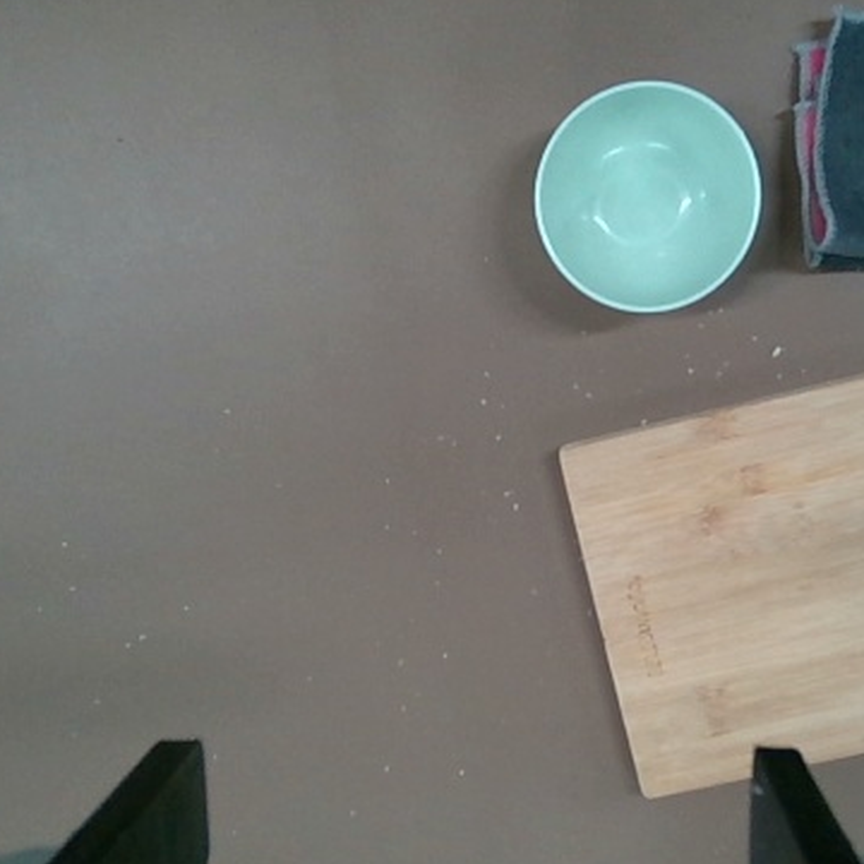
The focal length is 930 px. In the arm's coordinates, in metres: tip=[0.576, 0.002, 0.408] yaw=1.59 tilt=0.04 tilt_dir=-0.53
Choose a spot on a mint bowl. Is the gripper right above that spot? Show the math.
Mint bowl: at (646, 174)
Spot straight below the gripper: (539, 426)
Error right in the image ≈ 0.063 m
Error up in the image ≈ 0.147 m
Image right, in the arm's axes = (cos(yaw), sin(yaw)) = (cos(1.59), sin(1.59)) = (-0.019, 1.000)
Image up, in the arm's axes = (-sin(yaw), cos(yaw)) = (-1.000, -0.019)
Move = error right * image right + error up * image up = 0.063 * (-0.019, 1.000) + 0.147 * (-1.000, -0.019) = (-0.148, 0.060) m
New position = tip + move = (0.576, 0.002) + (-0.148, 0.060) = (0.428, 0.062) m
Distance to move = sqrt((-0.148)^2 + 0.060^2) = 0.160 m
Lined up (within 0.02 m)? 0.160 >= 0.02, so no
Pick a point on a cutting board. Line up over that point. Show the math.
Cutting board: at (786, 589)
Spot straight below the gripper: (539, 426)
Error right in the image ≈ 0.150 m
Error up in the image ≈ -0.101 m
Image right, in the arm's axes = (cos(yaw), sin(yaw)) = (cos(1.59), sin(1.59)) = (-0.019, 1.000)
Image up, in the arm's axes = (-sin(yaw), cos(yaw)) = (-1.000, -0.019)
Move = error right * image right + error up * image up = 0.150 * (-0.019, 1.000) + (-0.101) * (-1.000, -0.019) = (0.098, 0.152) m
New position = tip + move = (0.576, 0.002) + (0.098, 0.152) = (0.674, 0.154) m
Distance to move = sqrt(0.098^2 + 0.152^2) = 0.181 m
Lined up to begin with (within 0.02 m)? 0.181 >= 0.02, so no
